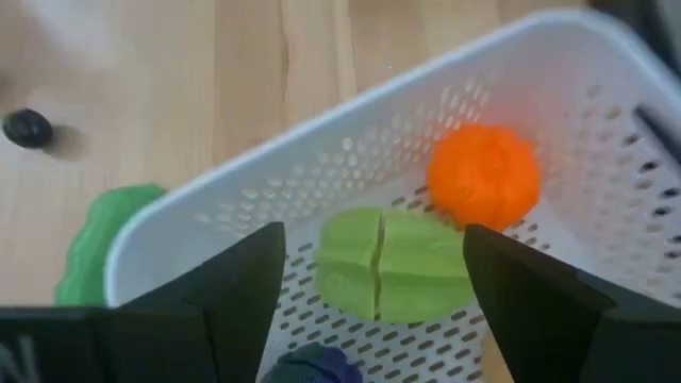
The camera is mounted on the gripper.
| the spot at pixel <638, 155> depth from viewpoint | 12.7 cm |
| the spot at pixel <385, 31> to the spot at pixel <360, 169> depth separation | 5.9 cm |
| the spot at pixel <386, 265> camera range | 14.1 cm |
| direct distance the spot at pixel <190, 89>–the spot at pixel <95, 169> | 8.2 cm |
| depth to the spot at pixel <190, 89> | 23.2 cm |
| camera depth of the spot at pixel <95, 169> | 22.7 cm |
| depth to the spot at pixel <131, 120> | 23.2 cm |
